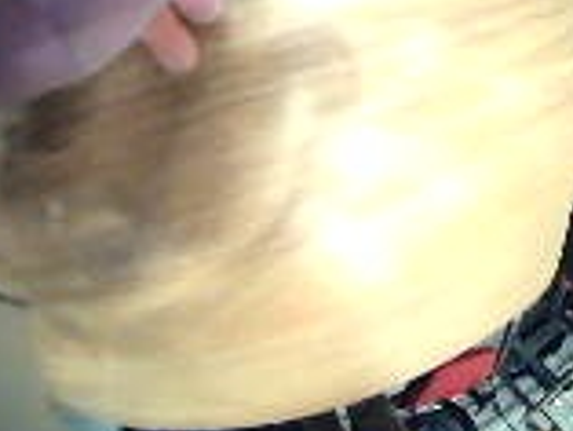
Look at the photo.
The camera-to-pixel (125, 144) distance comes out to 3.6 in.
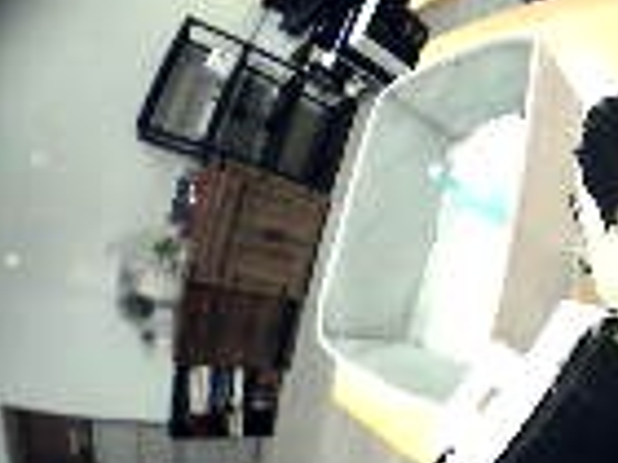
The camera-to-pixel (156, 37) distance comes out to 94.8 in.
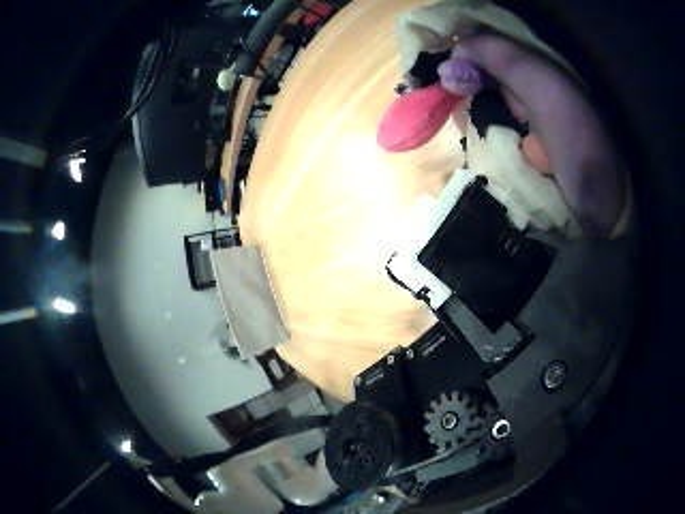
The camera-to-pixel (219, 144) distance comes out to 26.6 in.
